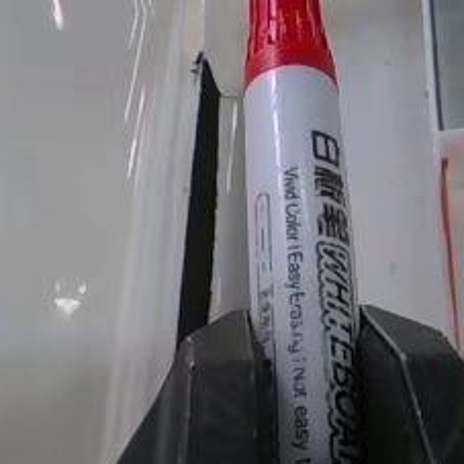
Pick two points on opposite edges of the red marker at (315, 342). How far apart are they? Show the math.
True size ≈ 1.0 cm
Edges: (263, 346), (357, 339)
Size in pixels = √((357 − 263)² + (346 − 339)²) = 94 px
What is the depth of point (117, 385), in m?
0.146
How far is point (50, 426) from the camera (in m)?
0.134
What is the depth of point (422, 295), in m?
0.147
